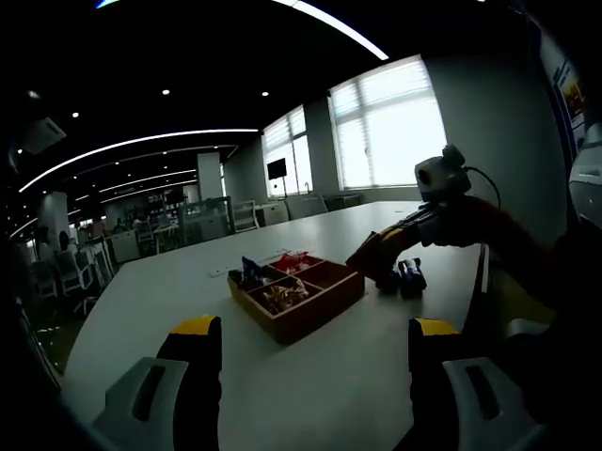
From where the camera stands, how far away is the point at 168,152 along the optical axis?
12.883 feet

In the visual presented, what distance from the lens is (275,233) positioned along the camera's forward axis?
103.9 cm

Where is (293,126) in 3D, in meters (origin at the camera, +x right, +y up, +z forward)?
(-0.378, 2.105, 3.651)

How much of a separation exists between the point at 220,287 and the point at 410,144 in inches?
99.39

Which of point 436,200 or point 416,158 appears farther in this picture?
point 416,158

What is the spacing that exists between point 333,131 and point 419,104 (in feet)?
4.79

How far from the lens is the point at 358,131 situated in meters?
2.62

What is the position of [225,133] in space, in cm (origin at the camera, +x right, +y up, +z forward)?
(-235.1, 256.9, 451.2)

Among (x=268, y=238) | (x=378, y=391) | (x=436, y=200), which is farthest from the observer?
(x=268, y=238)

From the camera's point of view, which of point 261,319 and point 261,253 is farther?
point 261,253

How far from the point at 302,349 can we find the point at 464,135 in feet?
8.03

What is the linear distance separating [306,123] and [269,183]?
1788mm

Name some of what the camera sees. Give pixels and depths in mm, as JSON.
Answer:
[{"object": "white table", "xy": [310, 377], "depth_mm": 182}]

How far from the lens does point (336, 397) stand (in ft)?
0.49

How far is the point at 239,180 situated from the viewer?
5752 mm

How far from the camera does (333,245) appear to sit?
2.316 ft

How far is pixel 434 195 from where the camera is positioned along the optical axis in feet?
0.80

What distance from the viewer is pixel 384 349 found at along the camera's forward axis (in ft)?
0.69
